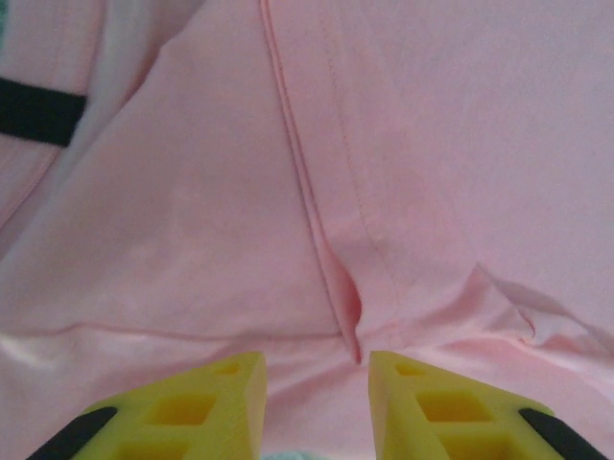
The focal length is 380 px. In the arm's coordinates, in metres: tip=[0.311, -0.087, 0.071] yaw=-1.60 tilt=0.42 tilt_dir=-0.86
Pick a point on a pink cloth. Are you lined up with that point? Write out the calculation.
Pink cloth: at (327, 182)
Where the gripper would land: (271, 299)
Offset right in the picture ≈ 0.023 m
Offset up in the picture ≈ 0.045 m
Picture right, in the arm's axes = (cos(yaw), sin(yaw)) = (cos(-1.60), sin(-1.60)) = (-0.029, -1.000)
Picture up, in the arm's axes = (-sin(yaw), cos(yaw)) = (1.000, -0.029)
Move = offset right * picture right + offset up * picture up = 0.023 * (-0.029, -1.000) + 0.045 * (1.000, -0.029) = (0.044, -0.024) m
Goal = tip + move = (0.311, -0.087) + (0.044, -0.024) = (0.355, -0.111) m
Length of the move = sqrt(0.044^2 + (-0.024)^2) = 0.050 m
Lined up (within 0.02 m)? 0.050 >= 0.02, so no
